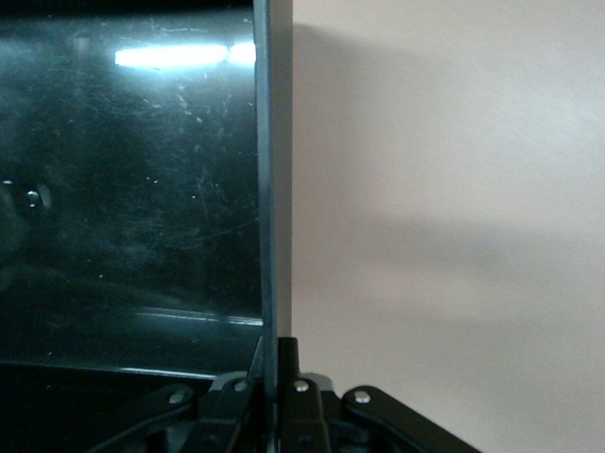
Camera-wise, the box at <268, 169> or the surface at <539, 159>, which is closer? the box at <268, 169>
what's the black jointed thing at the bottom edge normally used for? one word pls Gripping
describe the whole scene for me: The left side is taken up by a dark, glossy, scratched surface with a bright light reflected near its top and a grey edge along its right. The right side is a plain pale surface with soft shadows. Black gripper parts with small metal screws poke in along the bottom.
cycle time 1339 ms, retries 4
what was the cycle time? The cycle time was 1339 ms.
